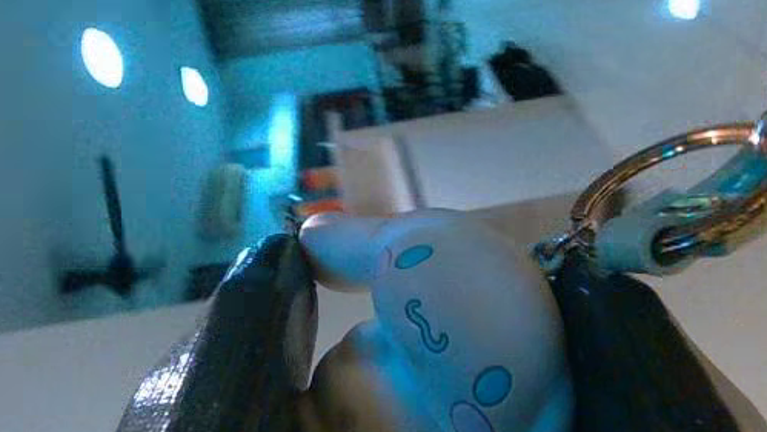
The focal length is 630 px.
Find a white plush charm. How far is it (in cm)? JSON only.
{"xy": [451, 385], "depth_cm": 7.4}
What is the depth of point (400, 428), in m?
0.080
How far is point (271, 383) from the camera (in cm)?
6.8
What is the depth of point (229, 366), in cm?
6.6
